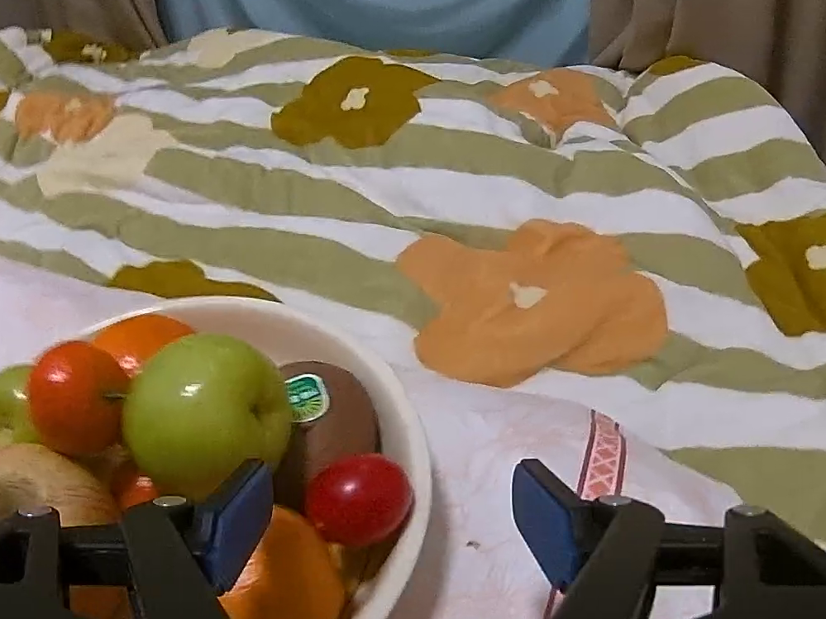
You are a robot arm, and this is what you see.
With the origin at the red tomato at pixel [357, 502] and x increasing to the right in the image, is the orange at pixel [131, 341]'s x coordinate negative or positive? -> Negative
If you crop this photo a little at a time from the bottom edge, which of the red tomato at pixel [357, 502] or the green apple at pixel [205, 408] gets cut off first? -> The red tomato
To get the green apple centred in the shot as soon as possible, should the camera turn right or left? -> Left
If someone accidentally deleted half the image and the part of the bowl at pixel [284, 334] survived, which half went, left or right? -> Right
A box must be placed so both the red tomato at pixel [357, 502] and the green apple are to its left in the image. Which one should it sit just beside, the green apple or the red tomato at pixel [357, 502]? -> The red tomato
Would the orange at pixel [131, 341] have to move leftward in the picture to reach its centre? -> No
